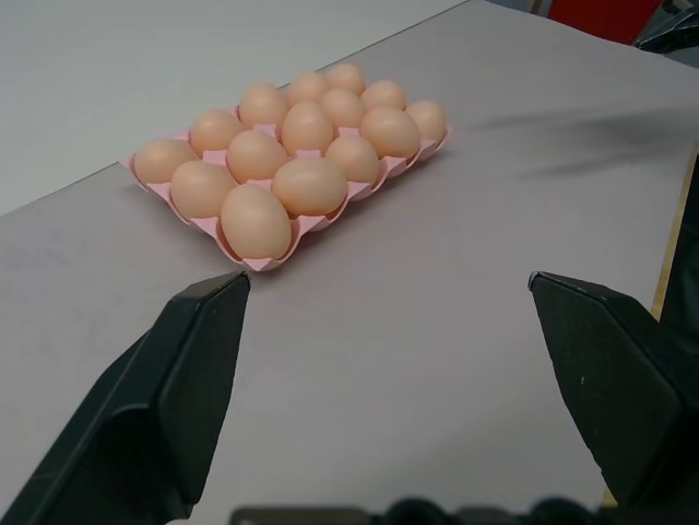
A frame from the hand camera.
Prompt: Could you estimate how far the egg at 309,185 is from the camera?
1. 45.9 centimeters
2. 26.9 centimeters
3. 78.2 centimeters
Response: 2

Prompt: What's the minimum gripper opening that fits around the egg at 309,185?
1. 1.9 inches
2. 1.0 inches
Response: 1

